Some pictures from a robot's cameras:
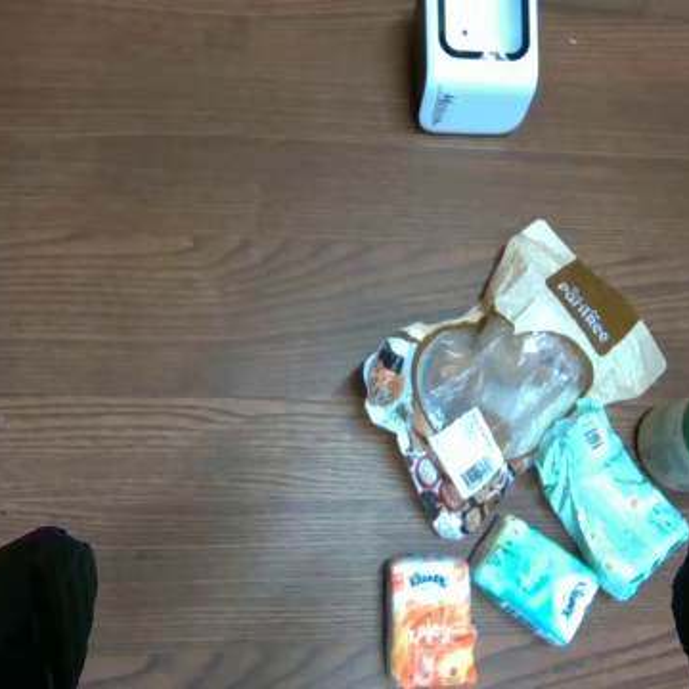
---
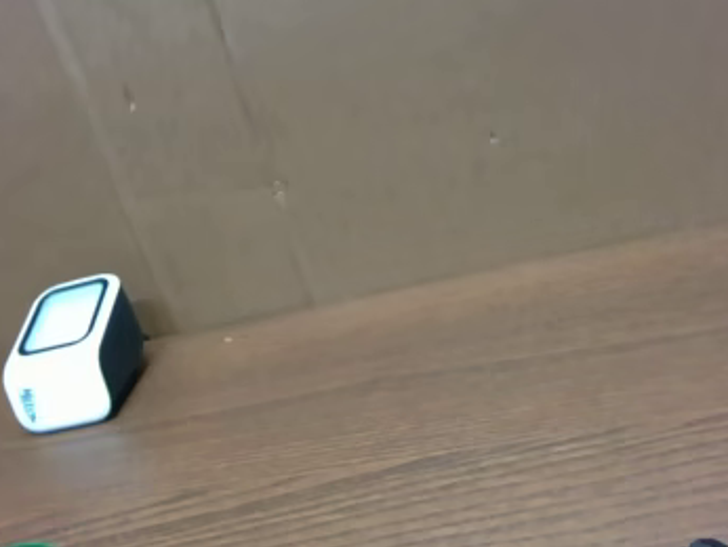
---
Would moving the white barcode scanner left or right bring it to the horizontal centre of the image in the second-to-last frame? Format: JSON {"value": "left"}
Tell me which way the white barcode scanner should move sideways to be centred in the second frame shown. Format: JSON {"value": "right"}
